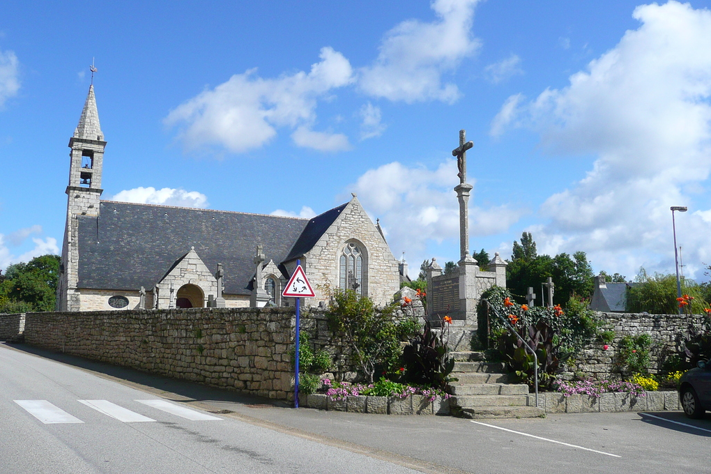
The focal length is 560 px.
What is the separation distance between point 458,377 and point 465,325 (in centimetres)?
251

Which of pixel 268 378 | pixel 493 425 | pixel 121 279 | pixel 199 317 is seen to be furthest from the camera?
pixel 121 279

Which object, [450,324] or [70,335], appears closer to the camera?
[450,324]

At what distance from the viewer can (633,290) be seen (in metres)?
36.5

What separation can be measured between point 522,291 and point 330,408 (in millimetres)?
52916

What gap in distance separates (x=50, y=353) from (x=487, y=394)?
60.1 ft

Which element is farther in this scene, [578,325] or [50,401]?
[578,325]

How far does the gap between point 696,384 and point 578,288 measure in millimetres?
48580

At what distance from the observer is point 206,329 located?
12901 mm

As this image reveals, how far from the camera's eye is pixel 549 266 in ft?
181

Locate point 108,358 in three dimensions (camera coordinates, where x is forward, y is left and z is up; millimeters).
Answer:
(17720, 7895, -3889)

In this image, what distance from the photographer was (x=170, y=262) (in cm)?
2991

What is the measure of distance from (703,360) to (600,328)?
225 centimetres

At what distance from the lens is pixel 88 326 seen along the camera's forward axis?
1947 centimetres

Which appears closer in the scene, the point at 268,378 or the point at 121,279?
the point at 268,378

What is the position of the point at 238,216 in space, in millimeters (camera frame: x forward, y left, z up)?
(34386, 7248, 1262)

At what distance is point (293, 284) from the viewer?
10.2 meters

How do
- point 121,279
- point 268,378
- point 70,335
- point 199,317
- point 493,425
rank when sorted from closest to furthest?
1. point 493,425
2. point 268,378
3. point 199,317
4. point 70,335
5. point 121,279

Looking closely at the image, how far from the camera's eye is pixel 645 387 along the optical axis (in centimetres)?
1223

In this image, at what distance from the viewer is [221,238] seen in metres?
32.2

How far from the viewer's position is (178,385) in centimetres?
1291

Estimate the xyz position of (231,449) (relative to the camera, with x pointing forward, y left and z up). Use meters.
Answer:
(6.35, 1.41, -2.40)

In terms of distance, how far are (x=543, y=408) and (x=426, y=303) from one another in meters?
6.05
